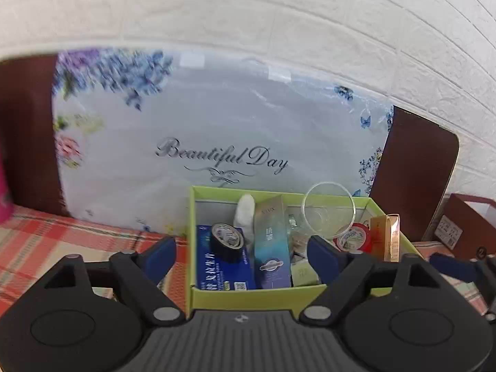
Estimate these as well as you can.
What depth would a depth sensor at the camera report for the red tape roll at column 353, row 241?
[a] 18.9cm
[b] 53.7cm
[c] 37.9cm
[d] 26.7cm
d

what depth is the green box at
[a] 7.1cm
[b] 4.3cm
[c] 11.7cm
[d] 19.3cm
d

The black tape roll at column 227, row 237 less wide than 2cm?
[a] No
[b] Yes
a

